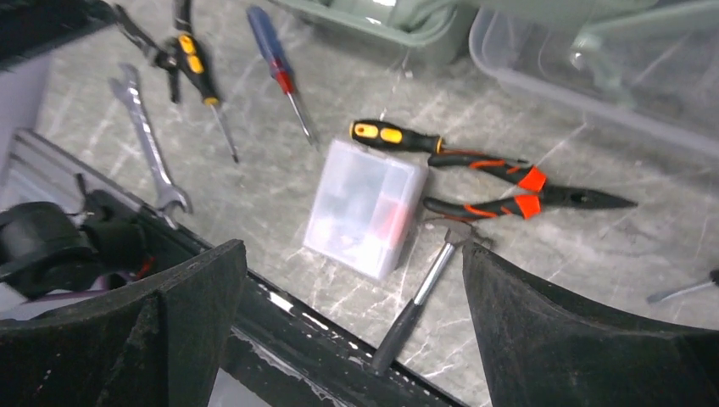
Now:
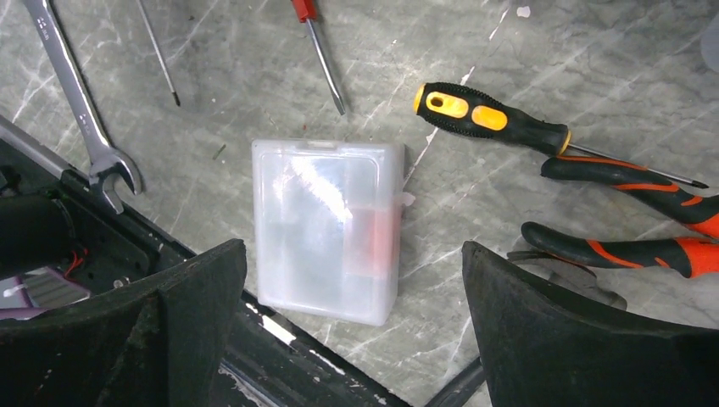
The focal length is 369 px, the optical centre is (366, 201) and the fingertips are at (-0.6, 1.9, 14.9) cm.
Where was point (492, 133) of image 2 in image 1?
[395, 144]
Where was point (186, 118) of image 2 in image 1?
[219, 161]
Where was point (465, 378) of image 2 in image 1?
[405, 314]
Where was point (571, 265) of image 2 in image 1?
[456, 221]
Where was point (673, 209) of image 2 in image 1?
[505, 175]
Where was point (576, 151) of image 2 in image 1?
[451, 150]
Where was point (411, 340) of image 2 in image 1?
[369, 295]
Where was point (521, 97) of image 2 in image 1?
[415, 122]
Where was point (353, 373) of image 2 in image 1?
[333, 327]
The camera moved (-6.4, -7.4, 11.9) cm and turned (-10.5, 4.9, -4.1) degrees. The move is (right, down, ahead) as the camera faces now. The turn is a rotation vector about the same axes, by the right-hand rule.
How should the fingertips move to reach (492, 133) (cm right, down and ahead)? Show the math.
Match in image 1: (395, 144)
Lens distortion: small
With the camera's turn undone = (395, 144) rotated by (10.5, -4.9, 4.1) degrees = (371, 73)
Parallax in x = 371 - 492 = -121 px
Pixels from centre = 371 - 366 = 5 px
Depth = (focal length · move right - pixels from centre · move ahead) / parallax = (369 · (-6.4) - 5 · 11.9) / (-121) = (-2361.6 - 59.5) / (-121) = -2421.1 / (-121) = 20.0 cm
Right of the camera = (x - centre x) · depth / focal length = (492 - 366) · 20.0 / 369 = 6.8 cm
Down from the camera = (y - centre y) · depth / focal length = (133 - 201) · 20.0 / 369 = -3.7 cm
From the fingertips = (right, down, depth) - fingertips = (6.8, -3.7, 20.0) - (-0.6, 1.9, 14.9) = (7.4, -5.6, 5.1) cm
Is that point where the fingertips would close? no
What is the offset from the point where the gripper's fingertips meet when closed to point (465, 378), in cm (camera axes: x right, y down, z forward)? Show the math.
Match in image 1: (405, 314)
Lens distortion: small
With the camera's turn undone = (405, 314) rotated by (10.5, -4.9, 4.1) degrees = (367, 244)
Parallax in y = 244 - 378 = -134 px
Pixels from centre = 244 - 201 = 43 px
Depth = (focal length · move down - pixels from centre · move ahead) / parallax = (369 · (-7.4) - 43 · 11.9) / (-134) = (-2730.6 - 511.7) / (-134) = -3242.3 / (-134) = 24.2 cm
Right of the camera = (x - centre x) · depth / focal length = (465 - 366) · 24.2 / 369 = 6.5 cm
Down from the camera = (y - centre y) · depth / focal length = (378 - 201) · 24.2 / 369 = 11.6 cm
From the fingertips = (right, down, depth) - fingertips = (6.5, 11.6, 24.2) - (-0.6, 1.9, 14.9) = (7.1, 9.7, 9.3) cm
Is that point where the fingertips would close? no
